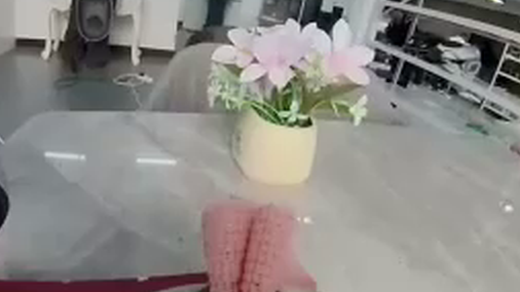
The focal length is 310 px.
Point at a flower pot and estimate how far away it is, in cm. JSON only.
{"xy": [272, 153], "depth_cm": 36.9}
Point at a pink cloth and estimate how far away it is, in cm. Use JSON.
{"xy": [245, 237], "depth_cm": 9.4}
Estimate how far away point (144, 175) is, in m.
0.352
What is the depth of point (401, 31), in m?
3.075
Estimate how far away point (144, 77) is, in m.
2.900
